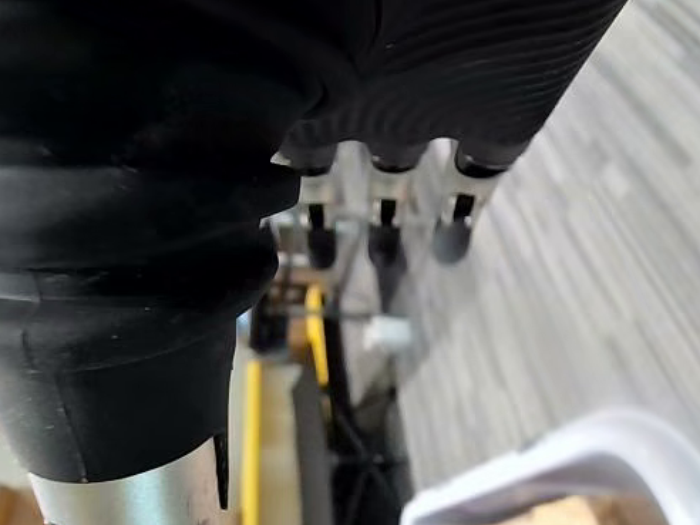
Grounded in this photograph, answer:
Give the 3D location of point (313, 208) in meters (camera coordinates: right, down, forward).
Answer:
(-0.015, -0.021, 0.172)

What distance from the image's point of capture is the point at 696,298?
68.3 cm

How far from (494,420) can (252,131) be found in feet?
3.77

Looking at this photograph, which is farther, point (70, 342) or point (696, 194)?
point (696, 194)

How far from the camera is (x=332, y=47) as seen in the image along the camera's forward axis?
66mm

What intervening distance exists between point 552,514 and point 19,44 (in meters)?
0.31

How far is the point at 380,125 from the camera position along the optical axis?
102 mm

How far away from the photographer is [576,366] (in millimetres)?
863

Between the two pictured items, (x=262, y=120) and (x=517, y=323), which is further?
(x=517, y=323)

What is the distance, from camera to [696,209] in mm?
702

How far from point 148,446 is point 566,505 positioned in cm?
26.6

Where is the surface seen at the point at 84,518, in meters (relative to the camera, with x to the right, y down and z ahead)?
(-0.045, 0.044, 0.068)

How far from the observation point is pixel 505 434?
102.7 centimetres

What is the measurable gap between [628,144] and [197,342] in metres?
0.95

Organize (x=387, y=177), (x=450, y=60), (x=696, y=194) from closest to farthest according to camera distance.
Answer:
(x=450, y=60) → (x=387, y=177) → (x=696, y=194)

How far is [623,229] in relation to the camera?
0.81 metres

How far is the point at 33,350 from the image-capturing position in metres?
0.05

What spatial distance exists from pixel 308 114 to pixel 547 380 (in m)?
0.98

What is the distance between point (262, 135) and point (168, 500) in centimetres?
6.4

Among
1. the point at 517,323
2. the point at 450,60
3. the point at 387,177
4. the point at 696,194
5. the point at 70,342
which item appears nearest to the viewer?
the point at 70,342

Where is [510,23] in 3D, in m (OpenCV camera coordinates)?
(0.025, -0.038, 0.076)

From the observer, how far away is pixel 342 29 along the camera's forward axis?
6.4cm

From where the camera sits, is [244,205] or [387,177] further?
[387,177]
